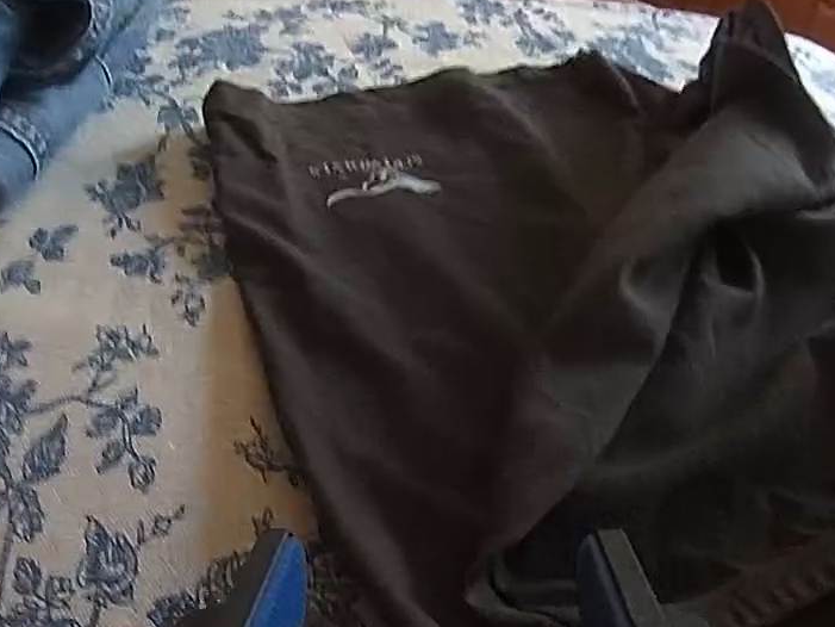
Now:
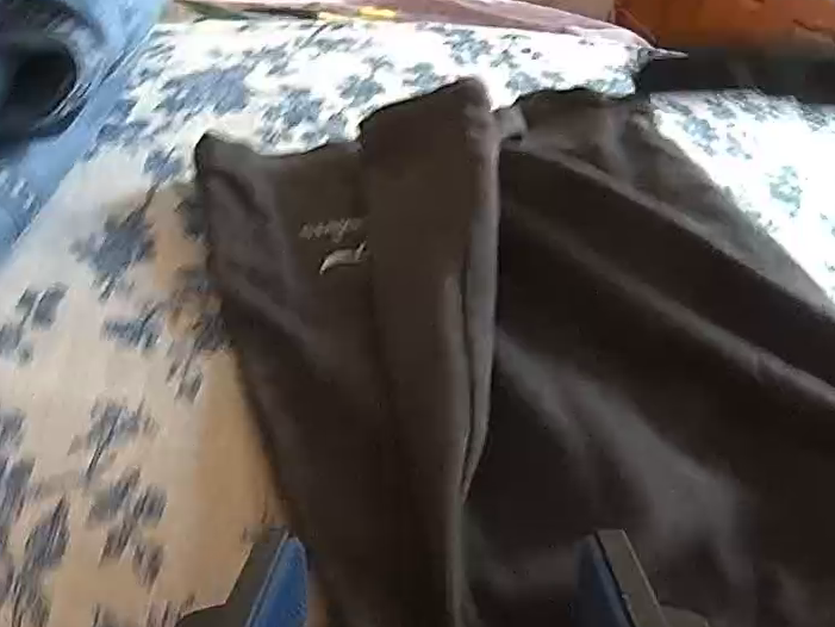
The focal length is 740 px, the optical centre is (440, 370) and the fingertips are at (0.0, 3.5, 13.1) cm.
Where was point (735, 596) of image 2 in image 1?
[747, 515]
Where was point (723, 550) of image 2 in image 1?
[737, 475]
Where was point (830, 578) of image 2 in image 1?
out of view
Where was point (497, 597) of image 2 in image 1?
[498, 514]
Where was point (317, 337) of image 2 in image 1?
[322, 269]
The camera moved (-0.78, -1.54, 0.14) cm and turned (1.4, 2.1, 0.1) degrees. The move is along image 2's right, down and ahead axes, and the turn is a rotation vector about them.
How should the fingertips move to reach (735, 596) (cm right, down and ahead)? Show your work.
Same point in image 1: (747, 515)
Lens distortion: too large to triangulate
Depth by eye ≈ 15.8 cm
Right of the camera ≈ 6.9 cm
Down from the camera ≈ 5.3 cm
From the fingertips = (right, down, depth) - fingertips = (6.9, 5.3, 15.8) - (0.0, 3.5, 13.1) = (6.9, 1.8, 2.7) cm
Between the fingers? no
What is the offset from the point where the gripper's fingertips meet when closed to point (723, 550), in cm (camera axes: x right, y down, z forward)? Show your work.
Same point in image 1: (737, 475)
Lens distortion: too large to triangulate
Depth by eye ≈ 16.6 cm
Right of the camera ≈ 6.9 cm
Down from the camera ≈ 4.3 cm
From the fingertips = (right, down, depth) - fingertips = (6.9, 4.3, 16.6) - (0.0, 3.5, 13.1) = (6.9, 0.8, 3.5) cm
Between the fingers? no
